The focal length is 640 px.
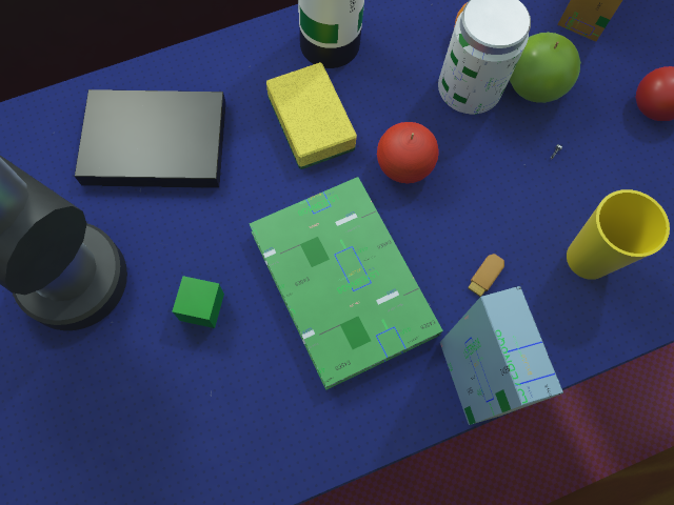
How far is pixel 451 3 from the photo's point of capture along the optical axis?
84.2 centimetres

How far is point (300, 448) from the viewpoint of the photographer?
64.9 cm

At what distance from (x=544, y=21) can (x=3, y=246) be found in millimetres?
693

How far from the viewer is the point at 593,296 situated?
71.4 cm

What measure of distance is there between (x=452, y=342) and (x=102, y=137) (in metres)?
0.453

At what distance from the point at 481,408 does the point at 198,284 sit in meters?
0.305

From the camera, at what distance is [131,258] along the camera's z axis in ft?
2.333

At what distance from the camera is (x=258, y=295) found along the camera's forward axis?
702 millimetres

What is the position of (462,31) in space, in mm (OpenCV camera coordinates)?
(132, -232, 681)

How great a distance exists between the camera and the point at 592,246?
0.651 meters

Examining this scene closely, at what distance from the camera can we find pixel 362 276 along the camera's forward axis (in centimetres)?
68.6

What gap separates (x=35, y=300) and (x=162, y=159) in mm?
205

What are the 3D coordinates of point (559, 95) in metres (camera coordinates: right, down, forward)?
(0.258, -0.182, 0.757)

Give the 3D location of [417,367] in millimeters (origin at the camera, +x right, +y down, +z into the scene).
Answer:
(85, 121, 681)

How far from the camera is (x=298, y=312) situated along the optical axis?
670 millimetres

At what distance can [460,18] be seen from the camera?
2.259 ft

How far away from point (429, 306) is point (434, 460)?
2.789ft

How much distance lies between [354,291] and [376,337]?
0.053m
